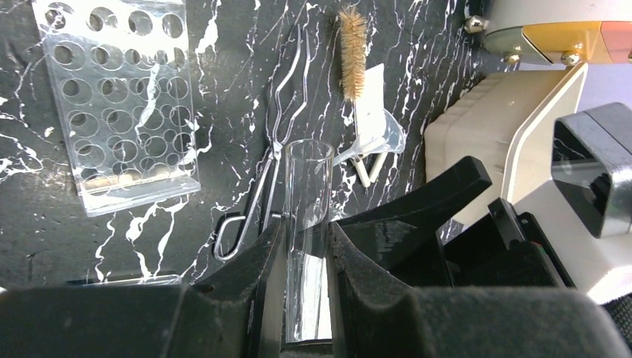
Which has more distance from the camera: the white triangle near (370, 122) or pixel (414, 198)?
Probably the white triangle near (370, 122).

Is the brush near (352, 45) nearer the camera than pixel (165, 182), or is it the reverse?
Closer: pixel (165, 182)

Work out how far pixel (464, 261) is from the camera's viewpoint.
The depth is 18.7 centimeters.

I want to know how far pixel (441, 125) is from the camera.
The depth is 49.6 centimeters.

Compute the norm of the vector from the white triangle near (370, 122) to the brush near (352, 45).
About 11.1 centimeters, straight-line.

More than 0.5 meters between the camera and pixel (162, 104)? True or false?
false

